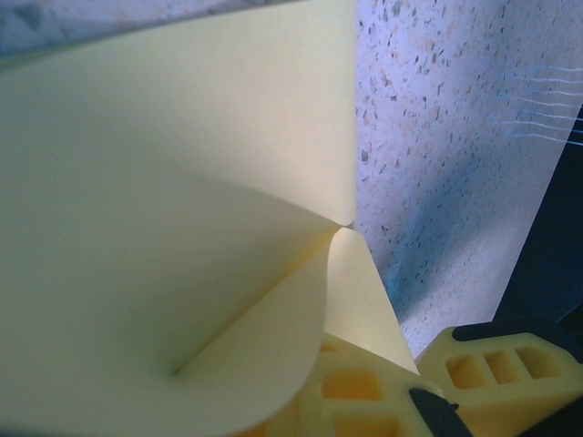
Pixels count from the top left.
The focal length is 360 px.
> How much farther into the scene does the spot at x=428, y=183 lie than the spot at x=265, y=277 in cm?
6.0 cm
> How much farther into the scene does the spot at x=352, y=249 lie than the paper sheet @ x=164, y=182 in cm?
4.7 cm
> How much farther into the scene does the spot at x=582, y=208 lie than the spot at x=236, y=174 in cm?
48.6 cm
> How much farther into the scene does the spot at x=544, y=227 lie than the spot at x=315, y=279 in cm?
49.0 cm
> Distance, the spot at x=265, y=277 to the paper sheet @ x=164, y=182 in cm?
3.4 cm
